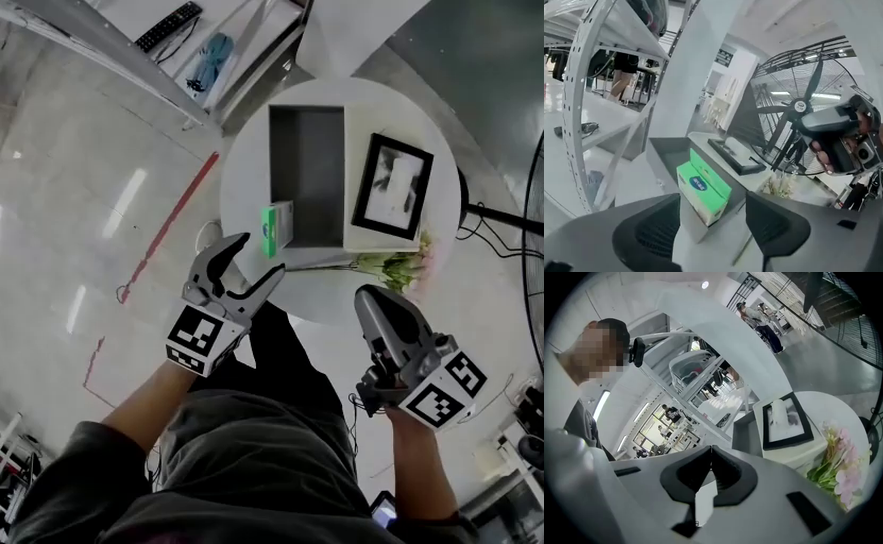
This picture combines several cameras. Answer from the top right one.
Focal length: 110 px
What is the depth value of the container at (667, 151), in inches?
approximately 12.0 inches
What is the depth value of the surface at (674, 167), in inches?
approximately 10.8 inches
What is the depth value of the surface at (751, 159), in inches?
approximately 12.6 inches
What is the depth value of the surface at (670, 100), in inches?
approximately 23.5 inches
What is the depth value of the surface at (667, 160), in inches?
approximately 11.3 inches
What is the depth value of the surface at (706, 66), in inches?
approximately 22.8 inches
